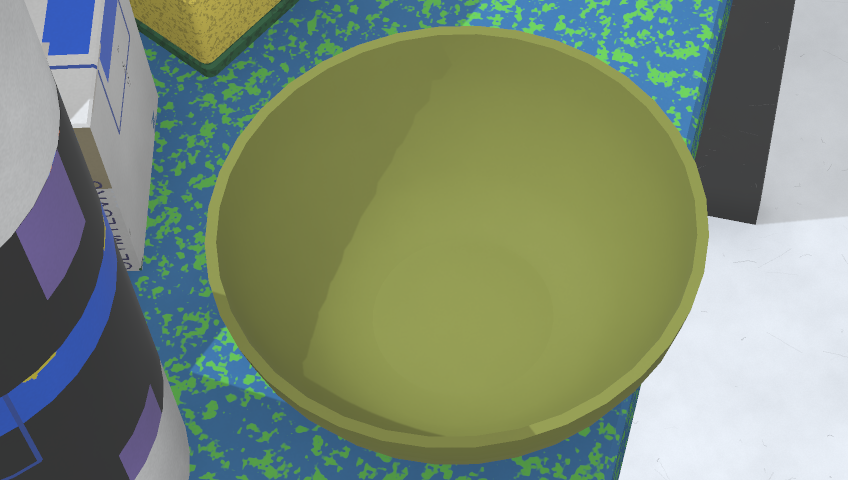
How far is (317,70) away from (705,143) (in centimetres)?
74.8

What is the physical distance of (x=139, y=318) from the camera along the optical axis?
1.426ft

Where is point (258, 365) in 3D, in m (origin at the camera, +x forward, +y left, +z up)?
(0.448, 0.041, -0.031)

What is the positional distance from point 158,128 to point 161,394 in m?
0.125

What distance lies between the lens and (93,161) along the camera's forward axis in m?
0.481

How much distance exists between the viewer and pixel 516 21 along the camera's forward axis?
570 millimetres

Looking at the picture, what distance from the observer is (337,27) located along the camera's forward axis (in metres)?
0.574

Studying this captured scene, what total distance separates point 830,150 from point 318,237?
861mm

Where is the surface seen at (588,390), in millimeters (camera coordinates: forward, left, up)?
(480, -44, -40)

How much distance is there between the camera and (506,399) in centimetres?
49.2

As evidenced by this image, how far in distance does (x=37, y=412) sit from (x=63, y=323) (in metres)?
0.024

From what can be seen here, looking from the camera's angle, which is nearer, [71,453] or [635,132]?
[71,453]

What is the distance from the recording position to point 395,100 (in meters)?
0.514

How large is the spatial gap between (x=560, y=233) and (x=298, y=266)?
76 mm

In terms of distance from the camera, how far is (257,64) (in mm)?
567

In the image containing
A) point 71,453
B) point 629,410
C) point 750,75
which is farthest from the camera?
point 750,75

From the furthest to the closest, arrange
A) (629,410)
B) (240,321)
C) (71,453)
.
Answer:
(629,410) → (240,321) → (71,453)

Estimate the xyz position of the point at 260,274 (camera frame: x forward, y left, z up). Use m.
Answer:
(0.492, 0.045, -0.009)

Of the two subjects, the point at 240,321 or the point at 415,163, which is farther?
the point at 415,163

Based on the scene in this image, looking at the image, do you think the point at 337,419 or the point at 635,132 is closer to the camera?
the point at 337,419

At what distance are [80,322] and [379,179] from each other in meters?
0.150

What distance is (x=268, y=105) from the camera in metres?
0.492

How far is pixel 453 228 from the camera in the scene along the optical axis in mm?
524
